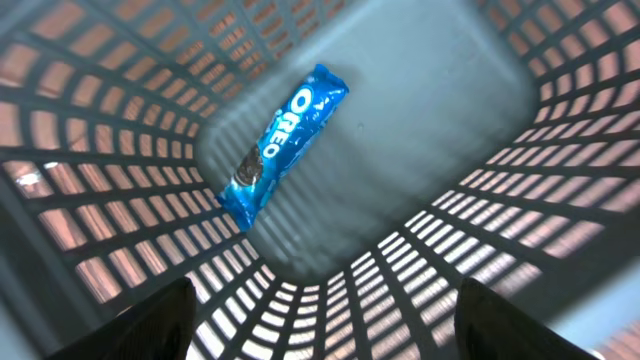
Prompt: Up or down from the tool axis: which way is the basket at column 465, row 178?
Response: down

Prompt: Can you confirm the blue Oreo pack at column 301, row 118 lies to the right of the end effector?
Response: no

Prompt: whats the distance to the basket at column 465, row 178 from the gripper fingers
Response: 29.7 centimetres

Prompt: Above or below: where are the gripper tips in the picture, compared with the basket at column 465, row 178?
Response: below

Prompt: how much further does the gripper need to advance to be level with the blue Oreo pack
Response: 26.9 centimetres

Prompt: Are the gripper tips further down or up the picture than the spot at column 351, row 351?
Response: up

